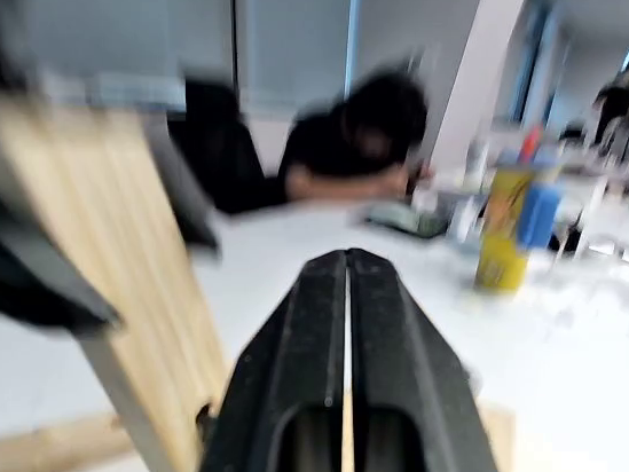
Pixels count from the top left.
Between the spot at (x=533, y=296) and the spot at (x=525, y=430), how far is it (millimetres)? around 301 millimetres
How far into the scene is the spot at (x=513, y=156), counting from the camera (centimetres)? around 48.0 centimetres
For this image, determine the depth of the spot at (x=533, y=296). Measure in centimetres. around 52.0 centimetres
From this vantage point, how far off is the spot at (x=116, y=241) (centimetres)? around 12.1 centimetres
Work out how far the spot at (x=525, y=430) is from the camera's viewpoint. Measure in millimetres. around 278 millimetres
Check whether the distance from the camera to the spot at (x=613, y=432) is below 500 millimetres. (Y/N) Y
